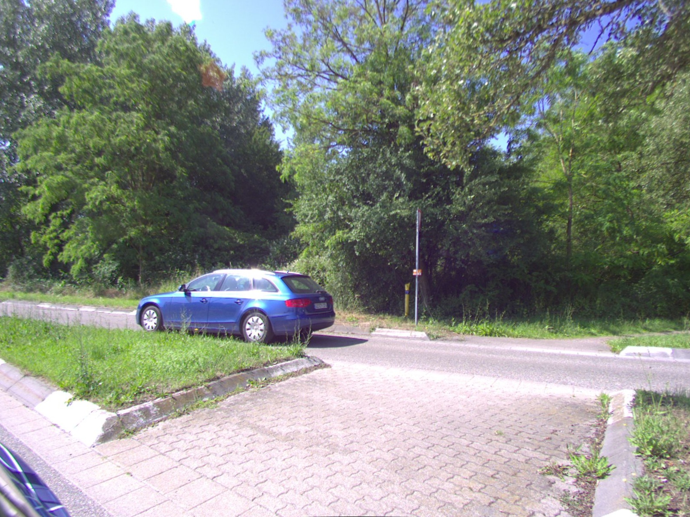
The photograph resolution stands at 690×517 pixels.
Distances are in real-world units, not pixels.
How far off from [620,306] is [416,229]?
22.3 feet

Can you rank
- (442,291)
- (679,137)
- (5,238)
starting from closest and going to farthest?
(679,137), (442,291), (5,238)

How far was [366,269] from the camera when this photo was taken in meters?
15.2

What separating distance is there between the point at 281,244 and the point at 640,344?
17.0 m

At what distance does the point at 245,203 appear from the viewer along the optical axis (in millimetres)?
29608

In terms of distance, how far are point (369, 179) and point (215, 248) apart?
11715 millimetres

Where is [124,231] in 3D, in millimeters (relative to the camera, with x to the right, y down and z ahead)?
(-10250, -1228, 20440)

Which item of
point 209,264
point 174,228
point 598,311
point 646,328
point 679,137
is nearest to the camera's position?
point 679,137

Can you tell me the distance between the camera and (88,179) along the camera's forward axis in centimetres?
2123

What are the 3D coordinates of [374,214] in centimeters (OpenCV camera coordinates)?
(80, -119, 1179)

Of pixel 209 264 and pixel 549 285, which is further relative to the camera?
pixel 209 264

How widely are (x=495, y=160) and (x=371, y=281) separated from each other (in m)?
5.86

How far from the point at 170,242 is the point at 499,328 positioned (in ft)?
61.1

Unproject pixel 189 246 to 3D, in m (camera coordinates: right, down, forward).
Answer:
(-7.51, -0.56, 21.20)

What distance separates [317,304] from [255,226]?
2005cm

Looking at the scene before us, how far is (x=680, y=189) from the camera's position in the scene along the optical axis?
961 centimetres

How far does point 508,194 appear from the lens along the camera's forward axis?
11611mm

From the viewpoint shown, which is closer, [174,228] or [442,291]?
[442,291]

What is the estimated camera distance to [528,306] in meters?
14.0

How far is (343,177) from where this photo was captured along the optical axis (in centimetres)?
1288

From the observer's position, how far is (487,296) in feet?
45.2

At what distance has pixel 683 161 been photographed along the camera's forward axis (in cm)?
944
